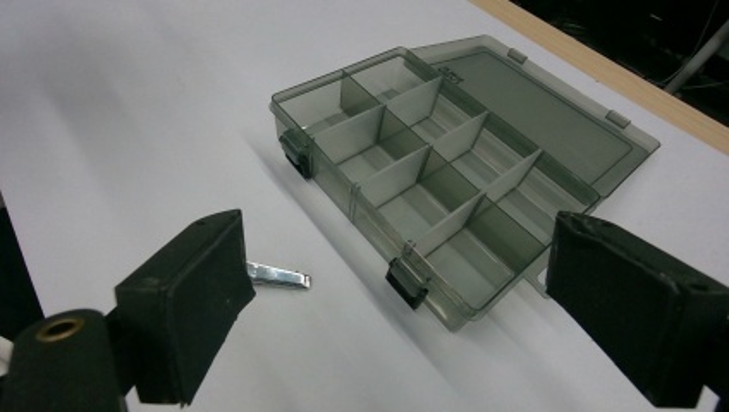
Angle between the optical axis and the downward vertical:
36°
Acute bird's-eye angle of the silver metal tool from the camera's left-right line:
3°
